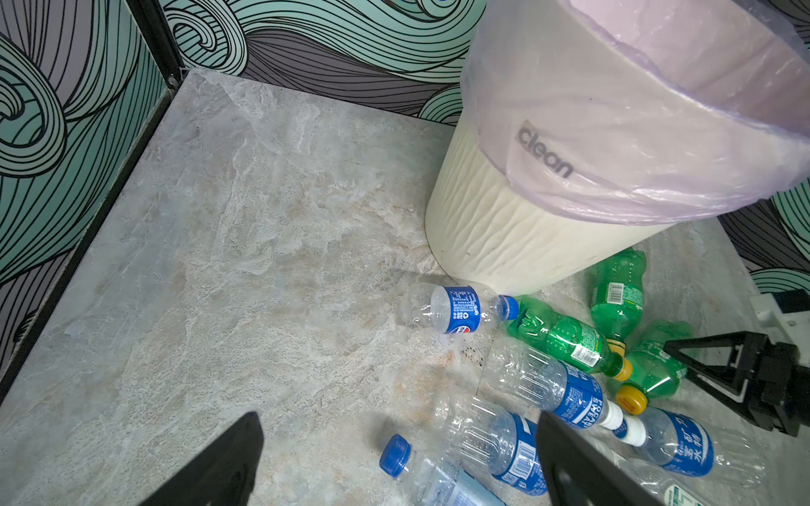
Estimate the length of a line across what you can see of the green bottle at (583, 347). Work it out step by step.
Real span ≈ 16.1 cm
Edge pixels: (518, 314), (630, 372)
Span in the image = √((630 - 518)² + (372 - 314)²) = 126 px
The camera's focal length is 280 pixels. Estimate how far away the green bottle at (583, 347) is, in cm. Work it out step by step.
Distance from the camera = focal length × real span / span in the image = 280 × 16.1 / 126 = 35.8 cm
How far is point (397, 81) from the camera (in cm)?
53.0
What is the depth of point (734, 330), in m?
0.50
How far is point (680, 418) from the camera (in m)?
0.35
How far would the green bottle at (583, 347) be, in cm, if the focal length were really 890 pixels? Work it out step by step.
Distance from the camera = focal length × real span / span in the image = 890 × 16.1 / 126 = 113.7 cm
